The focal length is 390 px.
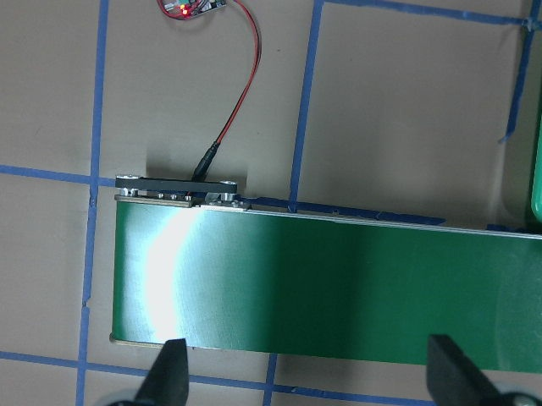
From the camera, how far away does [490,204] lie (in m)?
0.474

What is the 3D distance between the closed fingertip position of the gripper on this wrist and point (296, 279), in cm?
25.4

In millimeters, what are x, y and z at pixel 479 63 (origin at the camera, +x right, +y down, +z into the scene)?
(239, -164, 453)

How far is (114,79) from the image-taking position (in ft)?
1.498

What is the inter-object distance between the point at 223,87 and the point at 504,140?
0.338m

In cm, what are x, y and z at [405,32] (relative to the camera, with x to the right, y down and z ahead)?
(15.1, -19.7, 44.9)

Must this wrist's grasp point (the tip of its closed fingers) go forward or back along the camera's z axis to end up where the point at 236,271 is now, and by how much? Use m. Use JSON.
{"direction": "forward", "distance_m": 0.252}

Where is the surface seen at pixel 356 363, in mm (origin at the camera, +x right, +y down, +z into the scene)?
(107, 203, 502)

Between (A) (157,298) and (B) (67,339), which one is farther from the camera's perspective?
(B) (67,339)

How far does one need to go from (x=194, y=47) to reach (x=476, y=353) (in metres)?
0.461

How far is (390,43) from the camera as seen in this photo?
1.478ft

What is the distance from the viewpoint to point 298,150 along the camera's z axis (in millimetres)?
467

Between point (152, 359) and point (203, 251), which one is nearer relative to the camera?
point (203, 251)

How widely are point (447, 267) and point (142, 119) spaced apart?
379 mm

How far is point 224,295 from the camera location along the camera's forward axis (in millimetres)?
415

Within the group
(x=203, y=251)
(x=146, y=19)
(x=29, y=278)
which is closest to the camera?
(x=203, y=251)

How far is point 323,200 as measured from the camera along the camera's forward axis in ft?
1.556

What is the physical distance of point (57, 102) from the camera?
18.14 inches

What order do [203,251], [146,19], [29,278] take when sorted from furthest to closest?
[29,278], [146,19], [203,251]

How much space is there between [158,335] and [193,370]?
0.113m

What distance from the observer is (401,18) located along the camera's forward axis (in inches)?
17.59

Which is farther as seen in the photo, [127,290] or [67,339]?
[67,339]

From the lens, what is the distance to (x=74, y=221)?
479 millimetres

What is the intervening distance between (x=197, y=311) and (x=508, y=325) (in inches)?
13.08

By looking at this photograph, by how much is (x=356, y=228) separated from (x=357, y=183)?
0.083 meters

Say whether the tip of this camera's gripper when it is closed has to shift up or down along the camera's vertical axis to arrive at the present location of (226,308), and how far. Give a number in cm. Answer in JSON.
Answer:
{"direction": "down", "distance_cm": 5.3}

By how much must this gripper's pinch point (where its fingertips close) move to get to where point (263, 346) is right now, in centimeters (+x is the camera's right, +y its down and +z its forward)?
(-2.3, 9.5, 26.1)
